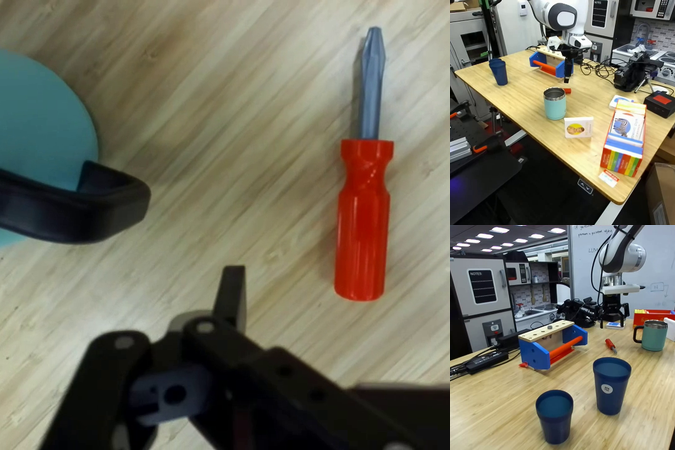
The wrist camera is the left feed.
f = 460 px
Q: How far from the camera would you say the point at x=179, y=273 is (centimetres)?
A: 25.2 cm
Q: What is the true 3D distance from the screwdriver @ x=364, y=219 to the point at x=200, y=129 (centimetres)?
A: 9.4 cm
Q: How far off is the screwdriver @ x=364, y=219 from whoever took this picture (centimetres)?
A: 21.1 cm
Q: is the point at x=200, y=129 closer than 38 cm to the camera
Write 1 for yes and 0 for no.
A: 1
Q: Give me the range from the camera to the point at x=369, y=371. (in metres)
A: 0.248 m
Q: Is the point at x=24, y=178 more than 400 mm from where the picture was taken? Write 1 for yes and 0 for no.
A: 0
